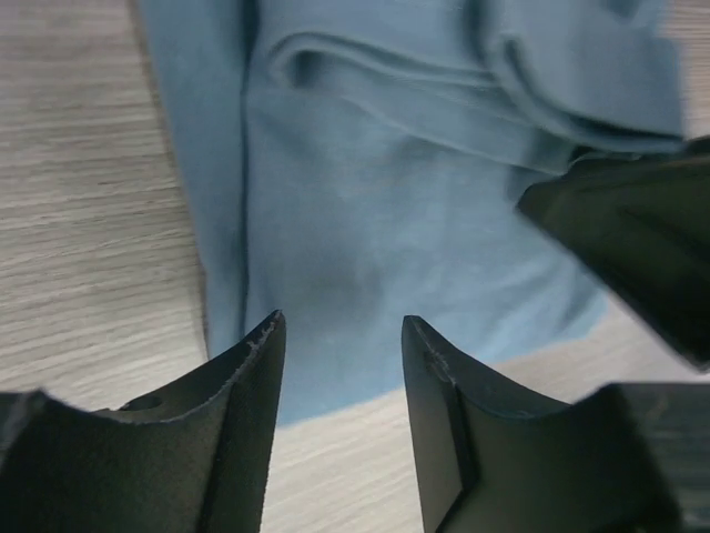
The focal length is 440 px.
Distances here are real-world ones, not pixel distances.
<question>Quick check: how far is the spot at (437, 347) from the spot at (267, 470)? Round it.</question>
<answer>Approx. 6 cm</answer>
<question>Where along the depth axis is the spot at (412, 143), counting from the camera? Round it.</question>
<answer>Approx. 17 cm</answer>
<question>Which would the camera see as farther away: the spot at (592, 184) or the spot at (388, 360)?</question>
<answer>The spot at (388, 360)</answer>
<question>How far away does the spot at (437, 347) sit from the point where this was shot? Round it.</question>
<answer>Approx. 11 cm</answer>
<question>Is the spot at (368, 149) nearer than 20 cm to the camera or not? Return a boolean.</question>
<answer>True</answer>
<question>How long would a straight line from the spot at (368, 149) to the spot at (412, 143) be? Round it.</question>
<answer>Approx. 2 cm</answer>
<question>Estimate the camera's range to the spot at (457, 180). Round it.</question>
<answer>Approx. 19 cm</answer>
